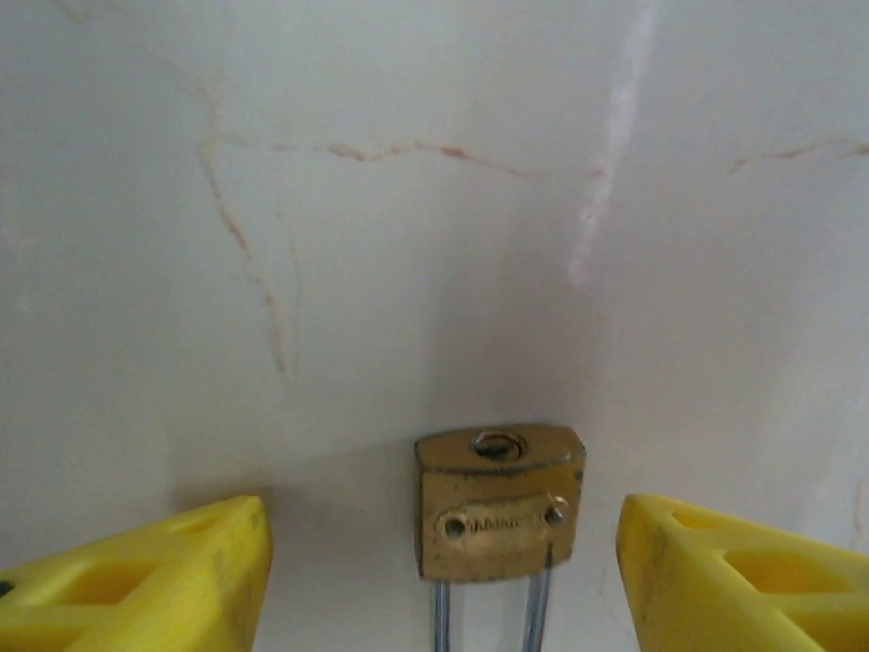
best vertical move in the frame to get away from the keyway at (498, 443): down
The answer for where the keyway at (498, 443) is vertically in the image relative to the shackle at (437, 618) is up.
